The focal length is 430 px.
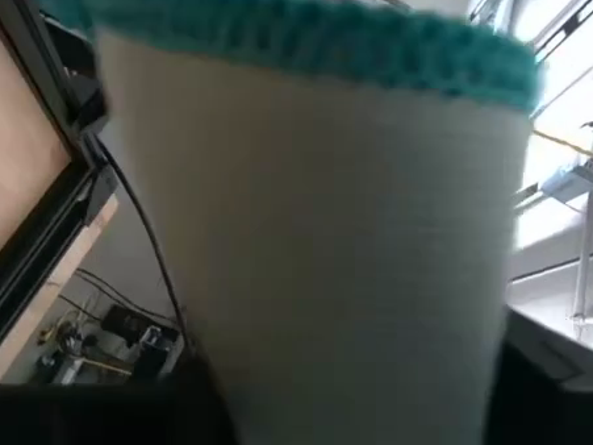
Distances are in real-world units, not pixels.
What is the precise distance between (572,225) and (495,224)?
3.266m

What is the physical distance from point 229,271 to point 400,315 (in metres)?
0.026

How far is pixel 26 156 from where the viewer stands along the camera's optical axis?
376 mm

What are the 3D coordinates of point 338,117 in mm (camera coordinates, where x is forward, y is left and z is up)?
(54, -5, 13)

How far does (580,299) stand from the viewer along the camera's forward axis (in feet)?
8.009

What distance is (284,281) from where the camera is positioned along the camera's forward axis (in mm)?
61

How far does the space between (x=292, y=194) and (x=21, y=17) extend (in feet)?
1.018

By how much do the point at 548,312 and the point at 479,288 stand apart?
3153mm

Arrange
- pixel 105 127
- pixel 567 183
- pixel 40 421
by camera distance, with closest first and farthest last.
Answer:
pixel 40 421 < pixel 105 127 < pixel 567 183

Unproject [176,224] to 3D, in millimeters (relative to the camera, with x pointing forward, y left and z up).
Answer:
(66, 18, 0)

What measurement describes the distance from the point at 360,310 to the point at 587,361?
0.116 feet

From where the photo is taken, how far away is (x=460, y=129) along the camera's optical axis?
55mm

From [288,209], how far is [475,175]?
0.086 feet

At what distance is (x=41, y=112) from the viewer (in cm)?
36.7

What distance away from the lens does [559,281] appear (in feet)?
8.805

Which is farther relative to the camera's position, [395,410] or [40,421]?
[395,410]

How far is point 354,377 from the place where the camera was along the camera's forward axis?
64mm

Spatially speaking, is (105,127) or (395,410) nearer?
(395,410)

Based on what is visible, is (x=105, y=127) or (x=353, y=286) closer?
(x=353, y=286)

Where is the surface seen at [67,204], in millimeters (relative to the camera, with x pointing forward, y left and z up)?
(443, 225, 18)

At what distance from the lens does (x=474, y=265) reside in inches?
2.41

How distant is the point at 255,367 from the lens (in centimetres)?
6.3

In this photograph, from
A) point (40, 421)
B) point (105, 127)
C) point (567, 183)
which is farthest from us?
point (567, 183)
